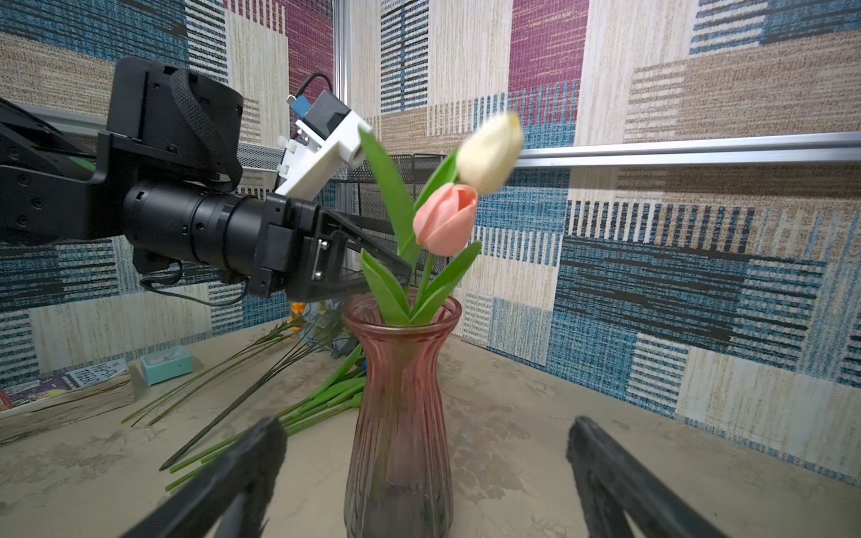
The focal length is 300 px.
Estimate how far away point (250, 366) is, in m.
0.560
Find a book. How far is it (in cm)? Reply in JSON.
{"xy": [91, 393], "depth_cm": 42.7}
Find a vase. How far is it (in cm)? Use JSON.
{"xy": [399, 479], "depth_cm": 25.0}
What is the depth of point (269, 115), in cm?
74.9
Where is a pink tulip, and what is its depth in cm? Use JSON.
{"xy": [444, 221], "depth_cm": 17.6}
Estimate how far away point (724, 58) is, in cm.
41.3
